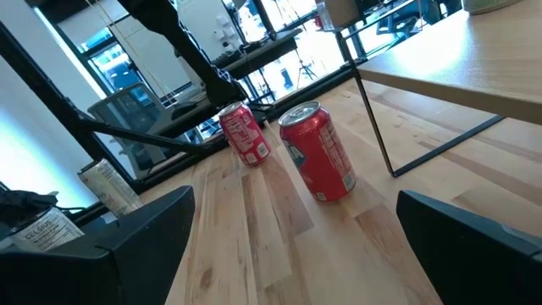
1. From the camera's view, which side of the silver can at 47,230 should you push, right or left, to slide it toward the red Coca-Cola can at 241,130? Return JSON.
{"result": "left"}
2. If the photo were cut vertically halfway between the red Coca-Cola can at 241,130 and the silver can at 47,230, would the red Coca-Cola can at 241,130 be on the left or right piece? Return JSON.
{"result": "right"}
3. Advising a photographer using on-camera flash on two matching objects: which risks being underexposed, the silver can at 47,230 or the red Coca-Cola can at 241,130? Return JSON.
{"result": "the red Coca-Cola can"}
